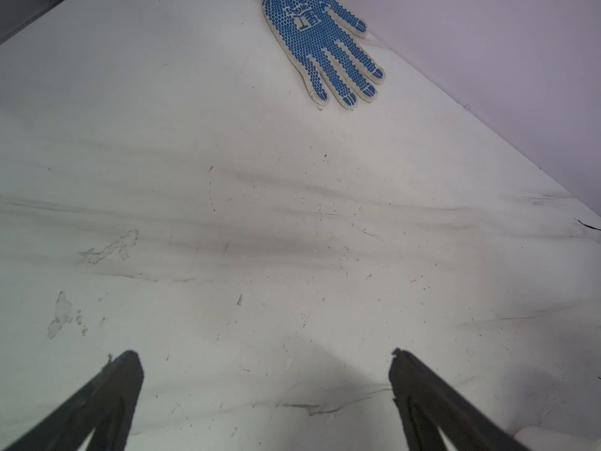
Straight-line range from the fingertips to the blue glove @ (307, 24): 0.377 m.
